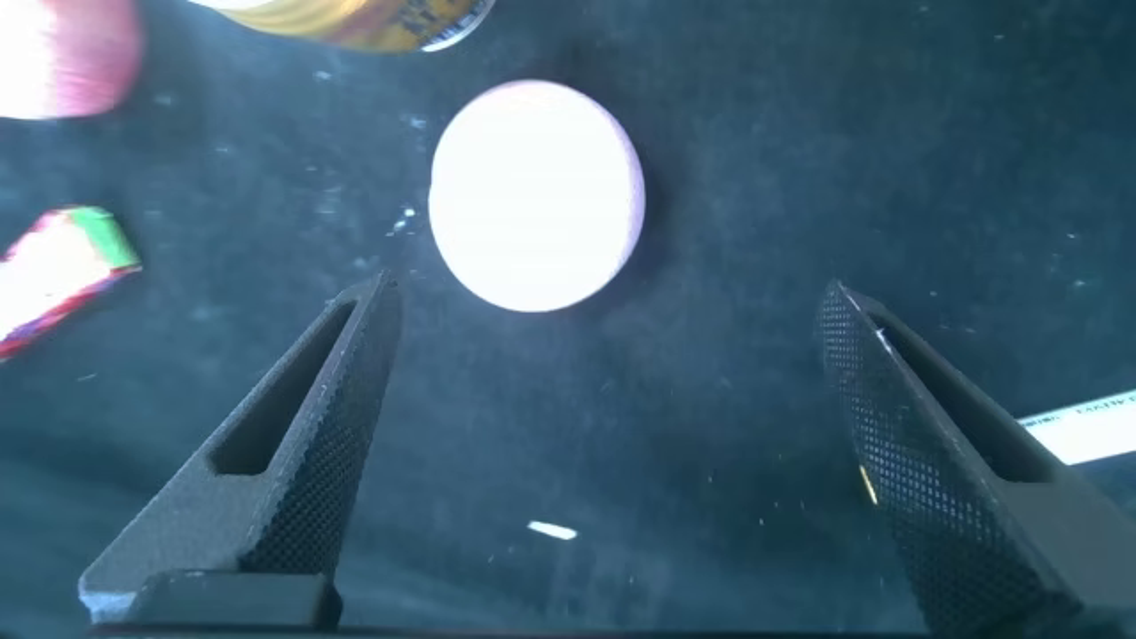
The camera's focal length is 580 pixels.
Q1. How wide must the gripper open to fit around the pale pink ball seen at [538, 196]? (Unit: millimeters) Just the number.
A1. 64

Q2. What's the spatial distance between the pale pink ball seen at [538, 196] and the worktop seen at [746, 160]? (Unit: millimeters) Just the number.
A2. 72

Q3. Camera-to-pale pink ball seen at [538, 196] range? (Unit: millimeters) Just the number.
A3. 162

